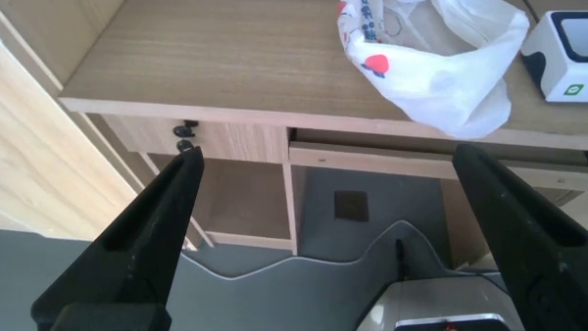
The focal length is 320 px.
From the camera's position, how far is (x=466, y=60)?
0.35m

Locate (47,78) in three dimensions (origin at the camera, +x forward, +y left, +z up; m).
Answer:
(0.456, 0.339, 0.119)

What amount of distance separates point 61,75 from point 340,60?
40.4cm

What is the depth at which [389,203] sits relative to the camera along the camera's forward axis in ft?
3.78

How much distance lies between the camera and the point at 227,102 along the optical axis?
450 millimetres

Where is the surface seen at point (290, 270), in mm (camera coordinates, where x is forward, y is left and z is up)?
(1029, 9, -333)

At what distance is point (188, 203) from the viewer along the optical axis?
0.12 m

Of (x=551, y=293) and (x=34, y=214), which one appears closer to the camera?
(x=551, y=293)

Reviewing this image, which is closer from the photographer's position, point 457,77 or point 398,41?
point 457,77

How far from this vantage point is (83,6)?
1.649 ft

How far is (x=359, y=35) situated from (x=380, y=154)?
21.9 cm

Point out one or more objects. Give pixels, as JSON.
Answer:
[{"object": "bag", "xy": [424, 46]}]

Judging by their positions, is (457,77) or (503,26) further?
(503,26)

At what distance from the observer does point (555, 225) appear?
0.09 meters

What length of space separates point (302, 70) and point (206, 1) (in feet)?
0.83

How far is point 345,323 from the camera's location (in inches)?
37.07

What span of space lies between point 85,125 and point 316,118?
0.37 metres

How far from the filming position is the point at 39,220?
90.0 cm
